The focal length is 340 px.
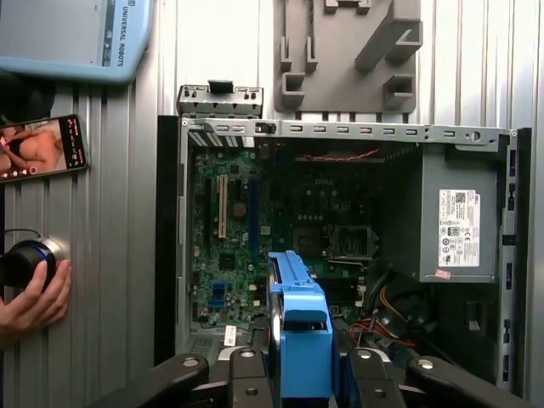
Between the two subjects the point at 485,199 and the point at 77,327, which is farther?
the point at 77,327

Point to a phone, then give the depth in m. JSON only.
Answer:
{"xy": [43, 145], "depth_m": 0.462}

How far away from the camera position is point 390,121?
0.493 m

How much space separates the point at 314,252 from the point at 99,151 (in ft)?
1.106

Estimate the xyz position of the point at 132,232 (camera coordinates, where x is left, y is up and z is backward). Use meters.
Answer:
(0.200, -0.034, -0.479)

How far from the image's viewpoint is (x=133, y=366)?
480 millimetres

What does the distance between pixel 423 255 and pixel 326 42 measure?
330 mm

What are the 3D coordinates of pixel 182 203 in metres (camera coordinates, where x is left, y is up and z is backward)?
(0.084, 0.005, -0.315)

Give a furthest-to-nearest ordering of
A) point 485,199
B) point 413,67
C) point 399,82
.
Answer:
point 413,67, point 399,82, point 485,199

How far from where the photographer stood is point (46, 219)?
0.474m

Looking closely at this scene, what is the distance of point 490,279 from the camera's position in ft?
1.110

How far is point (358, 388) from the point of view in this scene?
9.3 cm

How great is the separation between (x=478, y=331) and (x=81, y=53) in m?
0.587

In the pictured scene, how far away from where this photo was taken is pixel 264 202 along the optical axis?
0.470 metres

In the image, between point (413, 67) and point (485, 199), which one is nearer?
point (485, 199)

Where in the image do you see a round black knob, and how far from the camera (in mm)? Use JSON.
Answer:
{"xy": [25, 260], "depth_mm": 428}

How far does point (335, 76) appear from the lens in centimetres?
48.3

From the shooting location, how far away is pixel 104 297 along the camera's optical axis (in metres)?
0.478

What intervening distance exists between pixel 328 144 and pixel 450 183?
13.1 cm
